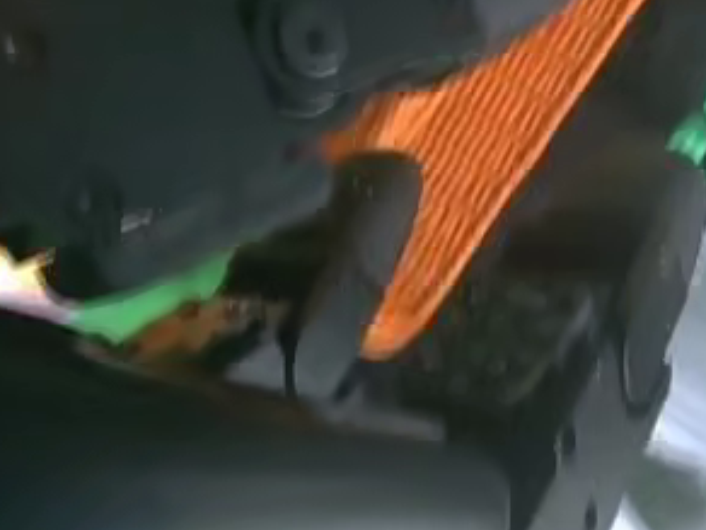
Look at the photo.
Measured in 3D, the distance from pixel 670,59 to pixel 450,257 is 58.2 cm.
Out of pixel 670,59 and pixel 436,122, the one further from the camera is pixel 670,59.
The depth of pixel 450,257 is 46.8 cm.
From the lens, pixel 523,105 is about 48.2 cm away.
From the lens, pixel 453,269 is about 46.6 cm away.
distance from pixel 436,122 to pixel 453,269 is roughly 7.4 cm
